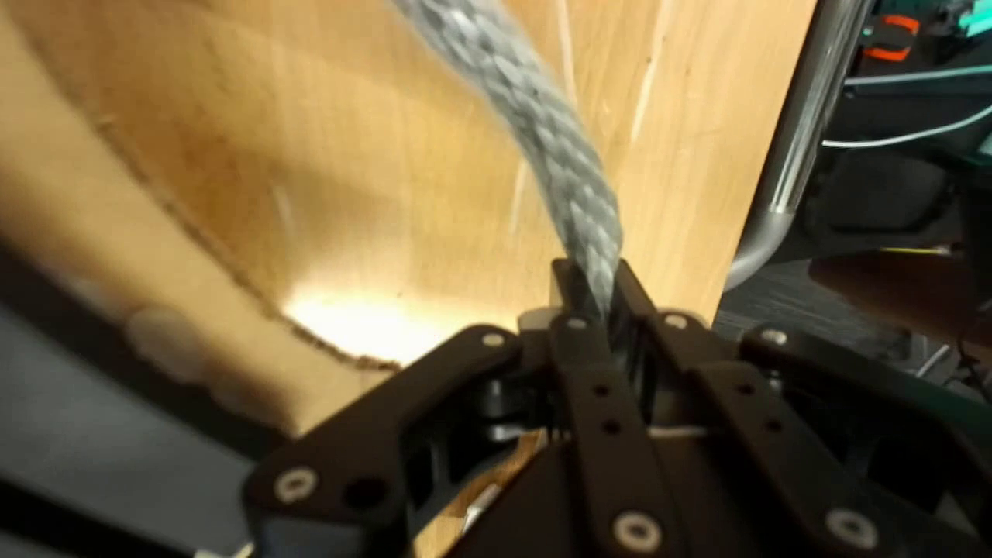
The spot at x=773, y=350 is 117 millimeters above the work surface.
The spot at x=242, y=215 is 0 millimeters above the work surface.
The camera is 186 millimeters above the work surface.
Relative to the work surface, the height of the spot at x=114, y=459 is 77 millimeters.
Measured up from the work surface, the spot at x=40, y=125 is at 55 millimeters.
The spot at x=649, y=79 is 0 millimeters above the work surface.
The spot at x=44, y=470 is 79 millimeters above the work surface.
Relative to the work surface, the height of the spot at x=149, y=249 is 54 millimeters.
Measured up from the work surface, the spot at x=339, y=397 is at 55 millimeters.
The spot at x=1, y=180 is 56 millimeters above the work surface.
